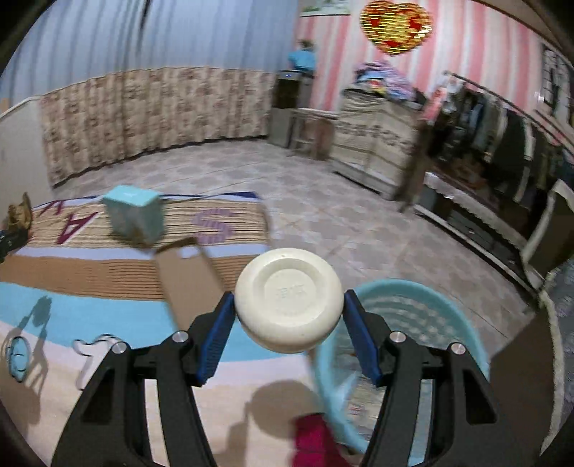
Question: Which side edge of the image, right or left, would the basket at (411,308) reach if pushed sideways along the longest route out?
1. left
2. right
Answer: 1

Question: If this photo were flipped top-to-bottom, on which side of centre would the basket at (411,308) be: right or left?
1. right
2. left
Answer: 1

